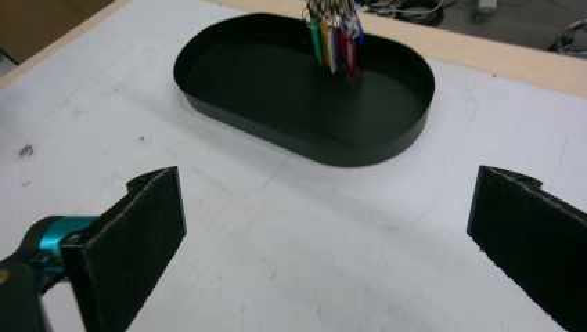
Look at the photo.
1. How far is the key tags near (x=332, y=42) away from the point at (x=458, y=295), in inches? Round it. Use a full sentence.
The direct distance between the key tags near (x=332, y=42) and the point at (x=458, y=295) works out to 10 inches.
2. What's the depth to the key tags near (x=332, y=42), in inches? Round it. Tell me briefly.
The depth of the key tags near (x=332, y=42) is 12 inches.
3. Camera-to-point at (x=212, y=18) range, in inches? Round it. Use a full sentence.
In this image, the depth of the point at (x=212, y=18) is roughly 18 inches.
